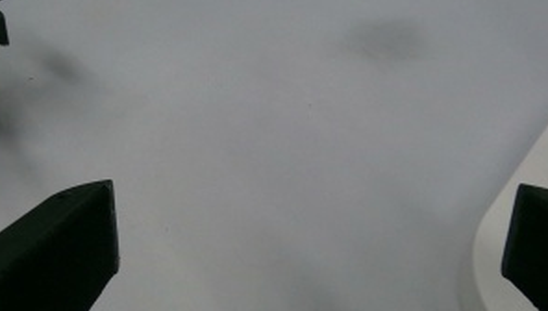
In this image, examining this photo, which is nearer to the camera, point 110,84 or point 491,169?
point 491,169

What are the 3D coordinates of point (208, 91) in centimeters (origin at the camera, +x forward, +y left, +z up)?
(31.2, 5.1, 4.9)

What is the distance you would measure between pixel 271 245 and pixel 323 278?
3.4 centimetres

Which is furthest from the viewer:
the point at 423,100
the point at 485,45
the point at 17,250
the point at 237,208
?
the point at 485,45

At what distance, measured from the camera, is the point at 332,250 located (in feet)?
0.706

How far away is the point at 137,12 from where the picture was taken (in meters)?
0.407

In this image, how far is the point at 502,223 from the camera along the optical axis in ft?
0.583

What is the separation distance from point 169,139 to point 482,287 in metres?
0.213

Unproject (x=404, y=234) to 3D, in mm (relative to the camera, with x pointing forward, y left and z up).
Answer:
(214, -69, -42)

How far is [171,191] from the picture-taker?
0.850ft

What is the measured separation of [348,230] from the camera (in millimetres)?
220

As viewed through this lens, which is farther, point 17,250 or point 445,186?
point 445,186

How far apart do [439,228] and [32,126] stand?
313 millimetres

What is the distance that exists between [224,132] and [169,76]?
3.40 inches

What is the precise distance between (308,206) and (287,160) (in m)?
0.037

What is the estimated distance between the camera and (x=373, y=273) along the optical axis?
0.669 ft

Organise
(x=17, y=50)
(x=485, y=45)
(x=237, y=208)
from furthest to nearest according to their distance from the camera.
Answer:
(x=17, y=50)
(x=485, y=45)
(x=237, y=208)

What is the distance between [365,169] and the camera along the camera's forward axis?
243mm

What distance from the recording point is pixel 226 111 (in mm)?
294

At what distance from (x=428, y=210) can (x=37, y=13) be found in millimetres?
455

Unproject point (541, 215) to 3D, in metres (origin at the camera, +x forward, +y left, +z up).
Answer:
(0.082, -0.054, -0.012)

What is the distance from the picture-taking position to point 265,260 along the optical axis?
8.60 inches

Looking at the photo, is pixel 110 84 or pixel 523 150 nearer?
pixel 523 150
